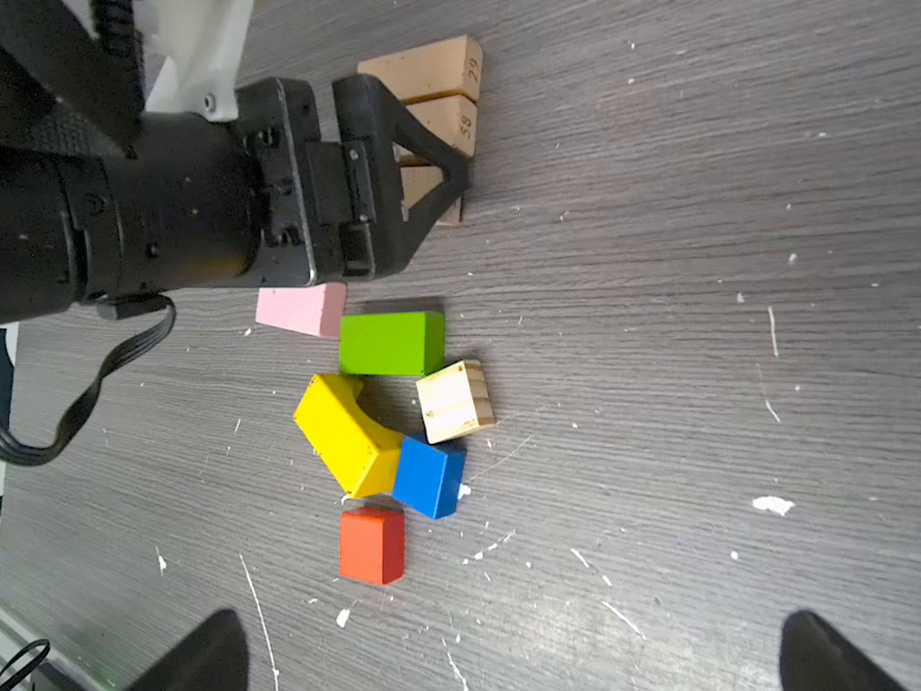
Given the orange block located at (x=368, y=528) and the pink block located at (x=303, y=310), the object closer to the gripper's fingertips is the orange block.
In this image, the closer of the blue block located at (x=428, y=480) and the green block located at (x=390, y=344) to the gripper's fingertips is the blue block.
